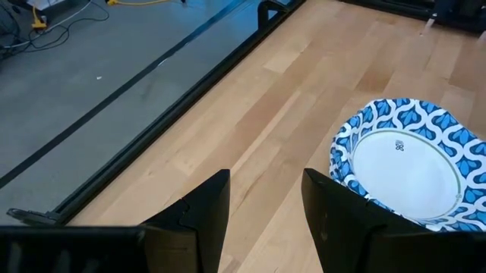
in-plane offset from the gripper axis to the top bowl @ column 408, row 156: 20.8 centimeters to the right and 7.8 centimeters down
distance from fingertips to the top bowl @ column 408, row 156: 30.1 centimeters
